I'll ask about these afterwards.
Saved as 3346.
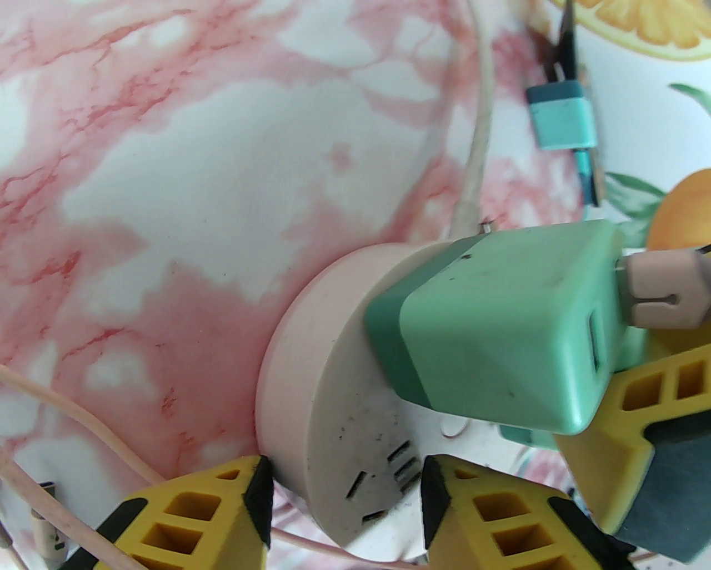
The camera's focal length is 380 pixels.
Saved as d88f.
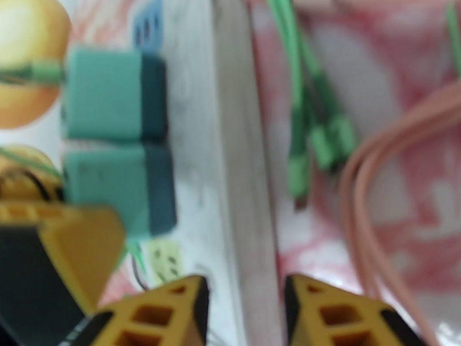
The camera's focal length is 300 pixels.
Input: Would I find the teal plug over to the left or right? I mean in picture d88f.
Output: left
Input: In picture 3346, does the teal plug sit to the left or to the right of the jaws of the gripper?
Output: right
